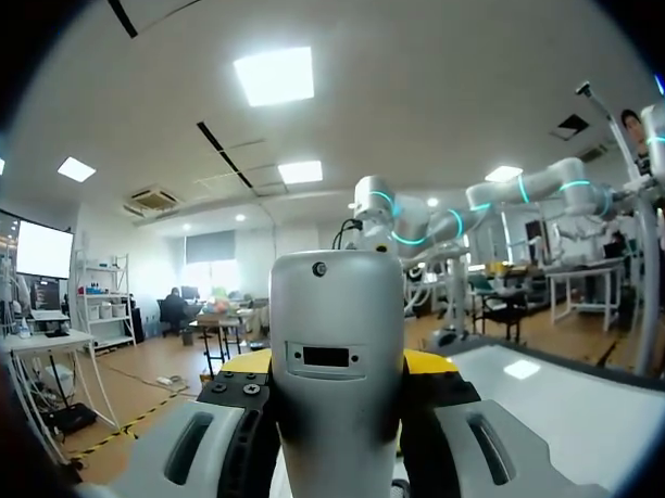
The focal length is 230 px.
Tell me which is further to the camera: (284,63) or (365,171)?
(365,171)

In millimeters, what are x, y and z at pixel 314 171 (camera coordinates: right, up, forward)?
(-271, 1140, 3266)

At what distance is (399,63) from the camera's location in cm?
137.4

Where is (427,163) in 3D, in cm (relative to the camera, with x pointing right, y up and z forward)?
(145.3, 133.6, 316.4)

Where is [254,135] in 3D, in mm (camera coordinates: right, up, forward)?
(-865, 1255, 2213)

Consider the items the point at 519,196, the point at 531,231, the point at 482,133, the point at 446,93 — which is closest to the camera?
the point at 519,196

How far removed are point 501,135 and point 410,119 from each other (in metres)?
1.406

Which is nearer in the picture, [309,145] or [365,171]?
[309,145]

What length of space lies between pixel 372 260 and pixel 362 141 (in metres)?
2.869

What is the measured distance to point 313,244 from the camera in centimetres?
497.3

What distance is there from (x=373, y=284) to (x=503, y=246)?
5.328 meters

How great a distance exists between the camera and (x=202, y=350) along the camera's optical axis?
10.170 feet

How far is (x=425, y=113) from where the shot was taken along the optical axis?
2029mm

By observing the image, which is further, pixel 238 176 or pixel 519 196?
pixel 238 176

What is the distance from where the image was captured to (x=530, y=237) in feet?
12.755

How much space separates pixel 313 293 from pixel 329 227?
5015 mm

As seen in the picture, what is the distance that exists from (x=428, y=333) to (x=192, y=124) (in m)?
4.070

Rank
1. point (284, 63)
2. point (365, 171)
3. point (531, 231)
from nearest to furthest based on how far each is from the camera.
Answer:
point (284, 63) → point (365, 171) → point (531, 231)

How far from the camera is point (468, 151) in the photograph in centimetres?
272.5

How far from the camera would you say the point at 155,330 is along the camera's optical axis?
370.5 centimetres

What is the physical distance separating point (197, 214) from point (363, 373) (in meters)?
4.669

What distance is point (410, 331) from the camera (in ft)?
11.273

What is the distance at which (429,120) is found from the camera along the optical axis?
215.1cm
